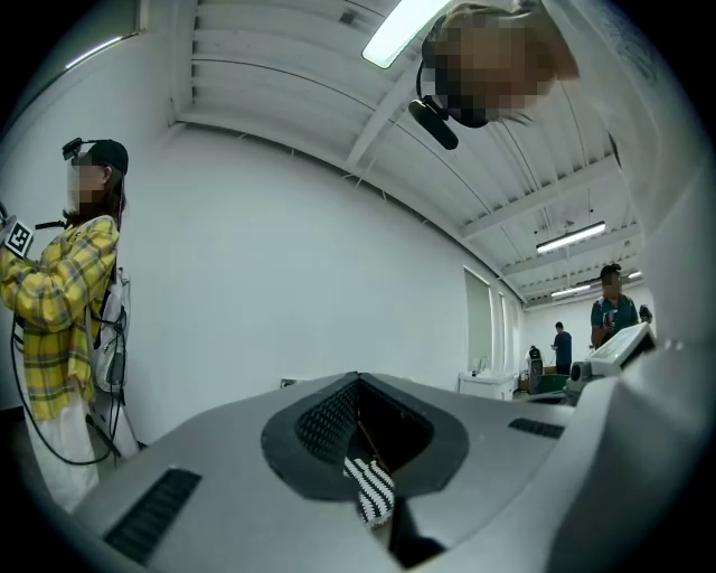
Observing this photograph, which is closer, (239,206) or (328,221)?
(239,206)

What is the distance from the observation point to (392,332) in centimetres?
145.0

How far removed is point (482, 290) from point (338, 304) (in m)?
2.96

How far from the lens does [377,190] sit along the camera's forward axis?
1884mm

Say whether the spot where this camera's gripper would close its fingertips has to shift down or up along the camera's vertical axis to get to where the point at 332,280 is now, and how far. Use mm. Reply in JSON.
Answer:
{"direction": "up", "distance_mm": 112}

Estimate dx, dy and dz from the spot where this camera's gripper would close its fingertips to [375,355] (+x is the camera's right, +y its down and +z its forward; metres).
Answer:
(0.135, 0.497, 1.203)

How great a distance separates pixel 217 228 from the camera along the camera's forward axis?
96.1cm

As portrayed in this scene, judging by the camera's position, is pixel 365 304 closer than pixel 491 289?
Yes

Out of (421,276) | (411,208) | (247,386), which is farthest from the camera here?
(411,208)

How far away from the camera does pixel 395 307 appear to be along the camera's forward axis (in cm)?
153.9

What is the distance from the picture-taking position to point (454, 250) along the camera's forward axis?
244.8 centimetres

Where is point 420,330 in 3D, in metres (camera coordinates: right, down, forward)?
(0.630, 0.435, 1.621)

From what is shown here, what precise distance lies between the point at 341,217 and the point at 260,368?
4.554 feet

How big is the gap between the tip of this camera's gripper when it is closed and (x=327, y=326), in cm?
112.8

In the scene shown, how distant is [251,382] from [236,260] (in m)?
0.80

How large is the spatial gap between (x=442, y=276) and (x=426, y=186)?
1160 mm

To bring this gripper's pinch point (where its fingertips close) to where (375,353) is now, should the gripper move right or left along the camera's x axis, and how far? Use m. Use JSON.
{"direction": "right", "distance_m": 0.135}

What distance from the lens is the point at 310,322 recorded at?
44.83 inches

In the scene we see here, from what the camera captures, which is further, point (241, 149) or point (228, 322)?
point (241, 149)

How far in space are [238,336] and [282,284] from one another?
0.44 m

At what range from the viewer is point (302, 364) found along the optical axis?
1037 millimetres

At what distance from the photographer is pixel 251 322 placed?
952 mm

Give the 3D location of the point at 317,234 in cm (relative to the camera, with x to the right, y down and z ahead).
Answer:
(-33.7, -44.4, 134.1)

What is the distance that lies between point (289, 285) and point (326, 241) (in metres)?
0.49

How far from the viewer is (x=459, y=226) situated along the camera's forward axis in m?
2.31

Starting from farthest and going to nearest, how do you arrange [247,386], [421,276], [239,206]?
1. [421,276]
2. [239,206]
3. [247,386]

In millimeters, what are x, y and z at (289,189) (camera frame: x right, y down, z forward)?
(-610, -875, 1316)
